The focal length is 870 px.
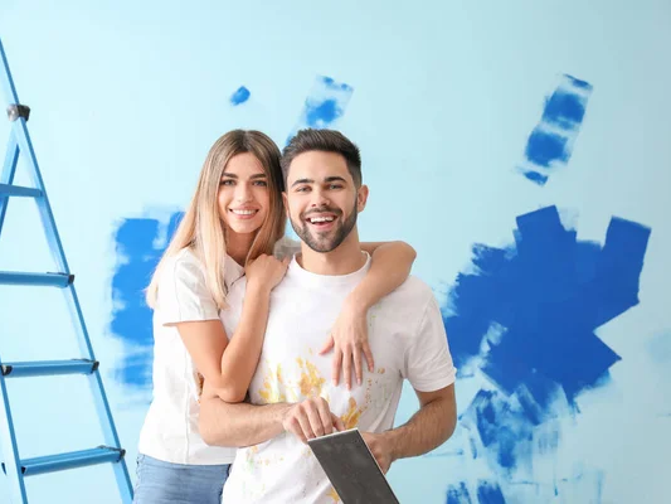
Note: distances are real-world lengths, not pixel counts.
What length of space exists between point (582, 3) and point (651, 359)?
4.24ft

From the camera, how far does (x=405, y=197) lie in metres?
3.28

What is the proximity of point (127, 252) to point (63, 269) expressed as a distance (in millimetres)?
986

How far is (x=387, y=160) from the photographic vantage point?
3303 millimetres

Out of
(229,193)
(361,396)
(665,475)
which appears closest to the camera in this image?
(361,396)

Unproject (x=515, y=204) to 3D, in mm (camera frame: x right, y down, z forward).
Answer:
(658, -172, 3164)

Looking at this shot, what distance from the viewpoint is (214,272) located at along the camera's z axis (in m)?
1.86

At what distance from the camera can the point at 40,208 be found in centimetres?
268

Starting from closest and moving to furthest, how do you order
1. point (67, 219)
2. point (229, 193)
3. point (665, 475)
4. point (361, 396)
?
point (361, 396), point (229, 193), point (665, 475), point (67, 219)

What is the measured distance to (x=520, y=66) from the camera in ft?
10.4

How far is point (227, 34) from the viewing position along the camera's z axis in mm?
3534

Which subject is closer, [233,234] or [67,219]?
[233,234]

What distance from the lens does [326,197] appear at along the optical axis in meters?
1.64

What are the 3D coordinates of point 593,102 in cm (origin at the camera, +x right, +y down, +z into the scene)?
(92, -53, 310)

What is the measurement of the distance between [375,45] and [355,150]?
174 centimetres

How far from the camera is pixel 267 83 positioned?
3.46 m

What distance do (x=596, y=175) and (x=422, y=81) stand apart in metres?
0.73

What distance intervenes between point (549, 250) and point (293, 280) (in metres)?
1.68

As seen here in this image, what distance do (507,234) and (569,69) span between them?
0.63m

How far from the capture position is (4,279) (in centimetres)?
242

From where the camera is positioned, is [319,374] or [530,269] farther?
[530,269]

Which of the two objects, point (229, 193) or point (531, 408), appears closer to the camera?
point (229, 193)

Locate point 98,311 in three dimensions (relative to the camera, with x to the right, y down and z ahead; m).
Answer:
(-0.99, 0.25, 3.63)
